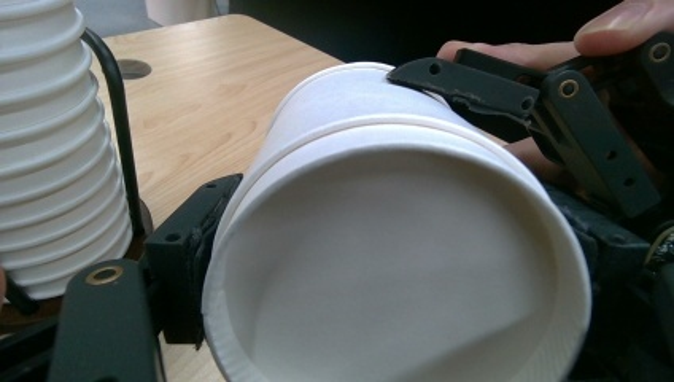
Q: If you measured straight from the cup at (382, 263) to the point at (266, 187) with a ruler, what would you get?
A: 3.0 cm or so.
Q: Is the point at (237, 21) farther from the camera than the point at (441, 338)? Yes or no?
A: yes
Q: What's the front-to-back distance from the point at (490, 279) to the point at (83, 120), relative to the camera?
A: Estimated 7.7 cm.
